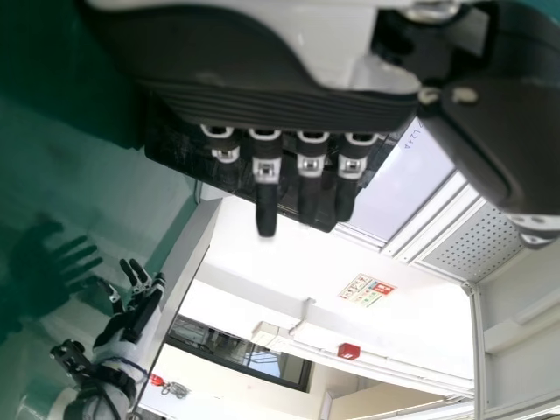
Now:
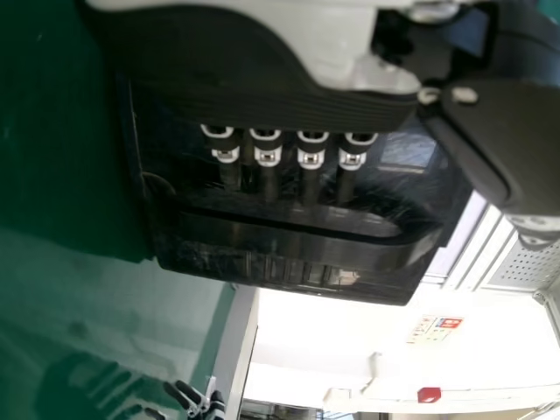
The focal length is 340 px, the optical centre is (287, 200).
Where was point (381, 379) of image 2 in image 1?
[308, 324]
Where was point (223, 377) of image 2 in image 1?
[168, 278]
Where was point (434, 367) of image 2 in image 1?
[359, 326]
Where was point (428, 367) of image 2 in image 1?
[354, 325]
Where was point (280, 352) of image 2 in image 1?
[224, 276]
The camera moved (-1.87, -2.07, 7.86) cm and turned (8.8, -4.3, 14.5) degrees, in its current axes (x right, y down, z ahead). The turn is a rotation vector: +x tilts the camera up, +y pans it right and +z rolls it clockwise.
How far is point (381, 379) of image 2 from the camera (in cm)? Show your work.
In image 1: (308, 324)
Lens distortion: too large to triangulate
Depth by eye ≈ 103.7 cm
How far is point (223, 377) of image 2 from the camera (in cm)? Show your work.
In image 1: (168, 278)
Lens distortion: too large to triangulate
Depth by eye ≈ 64.7 cm
